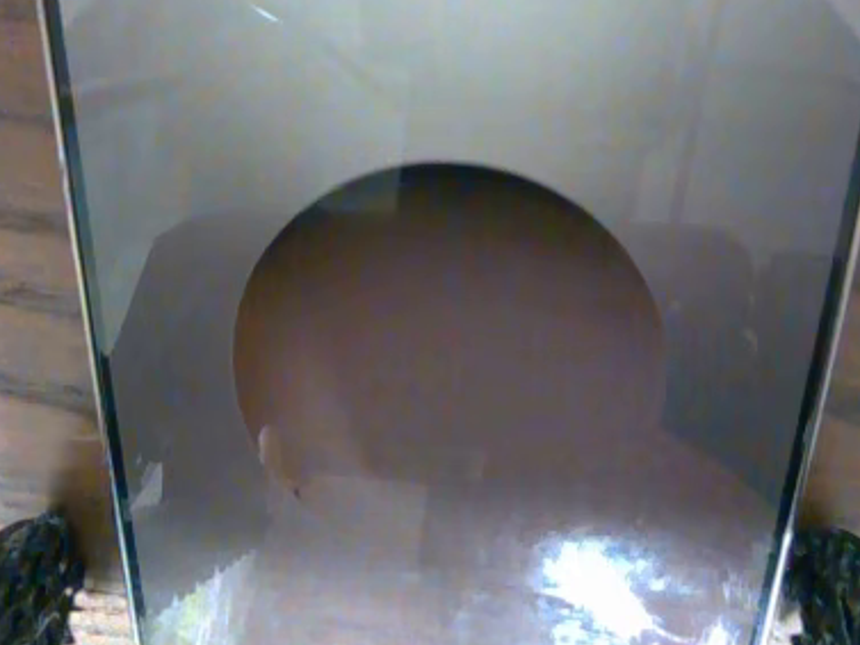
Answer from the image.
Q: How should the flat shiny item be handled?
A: Gently, by its edges
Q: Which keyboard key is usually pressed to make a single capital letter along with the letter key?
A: The Shift key
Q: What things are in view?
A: A glassy panel, a brown wood-like surface, two black gripper tips
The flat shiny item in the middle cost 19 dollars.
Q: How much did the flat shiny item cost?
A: It cost 19 dollars.
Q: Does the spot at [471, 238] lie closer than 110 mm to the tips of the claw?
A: yes
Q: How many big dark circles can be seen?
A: There is one big dark circle.
